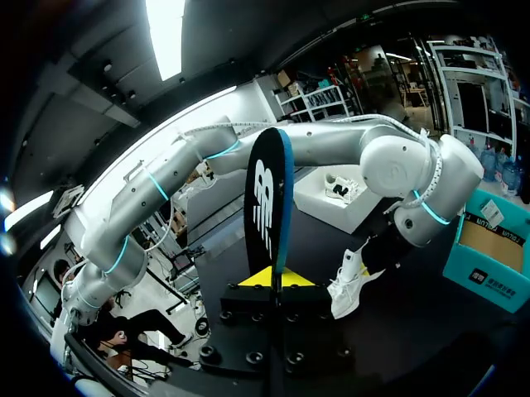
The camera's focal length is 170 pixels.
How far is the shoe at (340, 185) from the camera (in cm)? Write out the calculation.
Actual size ≈ 10.7 cm
Opposite edges: (337, 197), (343, 177)
Apparent size = √((343 - 337)² + (197 - 177)²) = 21 px
Depth = focal length · actual size / apparent size = 170 · 10.7 / 21 = 86.6 cm
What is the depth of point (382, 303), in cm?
37.5
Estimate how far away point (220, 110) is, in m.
4.13
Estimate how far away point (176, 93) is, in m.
3.38
